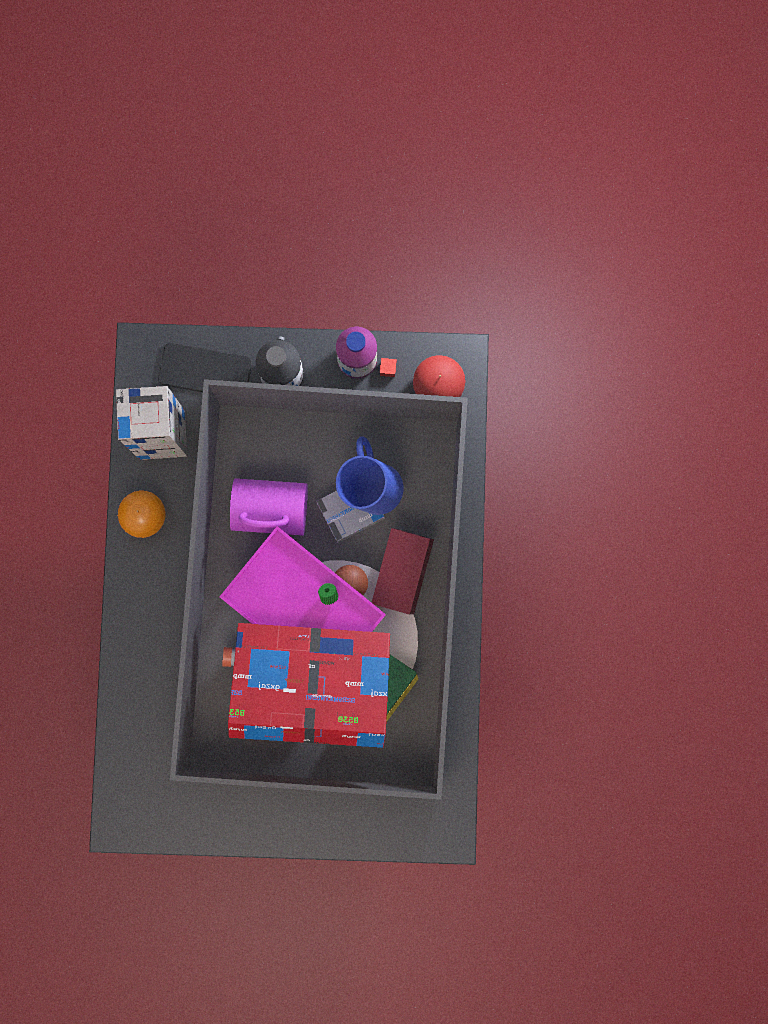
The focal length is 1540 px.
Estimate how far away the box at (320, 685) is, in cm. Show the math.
True size ≈ 22.8 cm
Edge pixels: (232, 680), (387, 690)
Size in pixels = √((387 - 232)² + (690 - 680)²) = 155 px
Distance from the camera = focal length × true size / size in pixels = 1540 × 22.8 / 155 = 226.5 cm
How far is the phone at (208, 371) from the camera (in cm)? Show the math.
True size ≈ 14.3 cm
Edge pixels: (161, 363), (248, 378)
Size in pixels = √((248 - 161)² + (378 - 363)²) = 88 px
Distance from the camera = focal length × true size / size in pixels = 1540 × 14.3 / 88 = 250.2 cm
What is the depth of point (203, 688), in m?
2.44
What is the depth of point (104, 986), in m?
3.01
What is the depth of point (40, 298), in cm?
316.7
